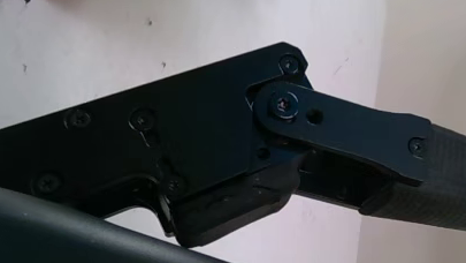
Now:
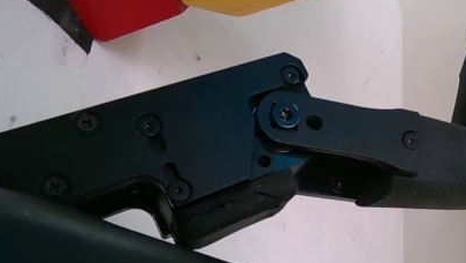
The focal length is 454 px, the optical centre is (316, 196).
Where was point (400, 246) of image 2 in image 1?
[357, 235]
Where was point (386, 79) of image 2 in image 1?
[361, 70]
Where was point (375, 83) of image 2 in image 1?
[349, 73]
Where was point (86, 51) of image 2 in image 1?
out of view
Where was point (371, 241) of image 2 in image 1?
[324, 226]
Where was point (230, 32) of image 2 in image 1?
[190, 3]
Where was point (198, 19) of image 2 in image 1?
out of view
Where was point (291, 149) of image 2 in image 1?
on the gripper
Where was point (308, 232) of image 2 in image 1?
hidden
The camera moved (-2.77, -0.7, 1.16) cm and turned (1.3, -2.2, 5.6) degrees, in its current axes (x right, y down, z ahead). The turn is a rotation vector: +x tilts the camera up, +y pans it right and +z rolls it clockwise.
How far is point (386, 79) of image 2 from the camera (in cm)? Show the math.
Match in image 1: (361, 70)
Lens distortion: small
Corrected for the turn = (361, 70) rotated by (-1.3, 2.2, -5.6) degrees = (366, 76)
Shift in x = 366 - 386 = -20 px
Pixels from centre = 366 - 316 = 50 px
Depth = (focal length · move right - pixels from centre · move ahead) / shift = (454 · (-2.77) - 50 · 1.16) / (-20) = (-1257.58 - 58) / (-20) = -1315.58 / (-20) = 65.8 cm
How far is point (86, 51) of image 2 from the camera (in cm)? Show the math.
Match in image 1: out of view, so can't triangulate
Estimated depth ≈ 18.0 cm
